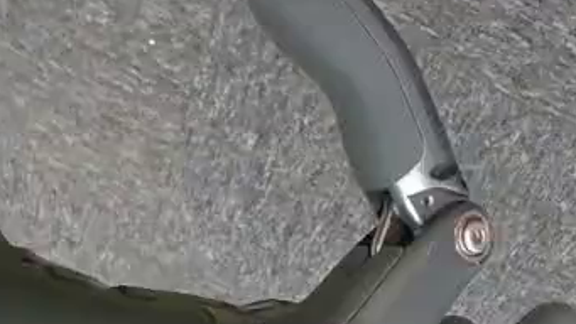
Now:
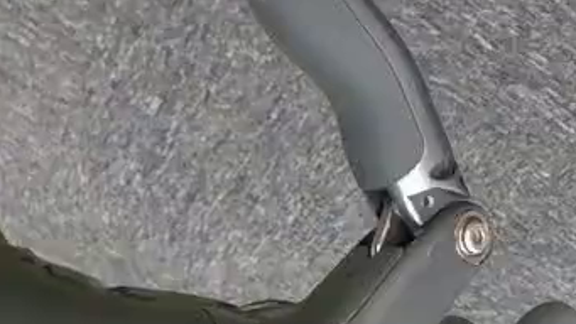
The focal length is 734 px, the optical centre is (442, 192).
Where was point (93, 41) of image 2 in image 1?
[191, 82]
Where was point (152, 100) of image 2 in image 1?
[249, 136]
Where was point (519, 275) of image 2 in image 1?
out of view
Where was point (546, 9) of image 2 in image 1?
out of view
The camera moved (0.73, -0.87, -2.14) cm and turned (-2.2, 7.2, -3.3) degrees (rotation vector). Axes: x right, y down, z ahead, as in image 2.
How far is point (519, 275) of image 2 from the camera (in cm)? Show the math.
Match in image 1: out of view, so can't triangulate
Depth by eye ≈ 86.1 cm
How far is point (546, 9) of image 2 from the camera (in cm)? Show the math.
Match in image 1: out of view, so can't triangulate
Depth by eye ≈ 67.2 cm
